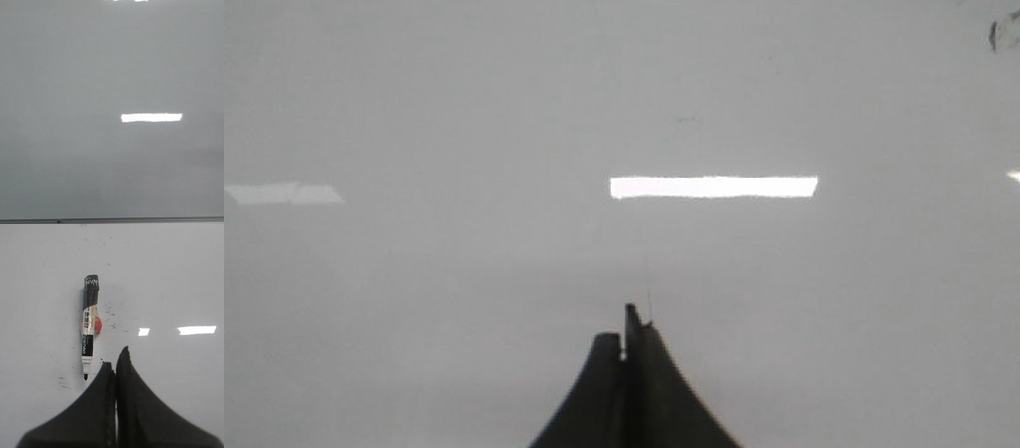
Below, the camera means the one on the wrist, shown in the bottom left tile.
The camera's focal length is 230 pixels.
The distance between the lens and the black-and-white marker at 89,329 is 30.4 centimetres.
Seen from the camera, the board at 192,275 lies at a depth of 32.8 centimetres.
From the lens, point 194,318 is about 32.2 centimetres away.
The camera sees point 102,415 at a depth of 7.1 centimetres.
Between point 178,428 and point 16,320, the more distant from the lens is point 16,320.
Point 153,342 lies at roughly 32.3 centimetres from the camera.
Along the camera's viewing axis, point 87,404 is 8.1 centimetres out.
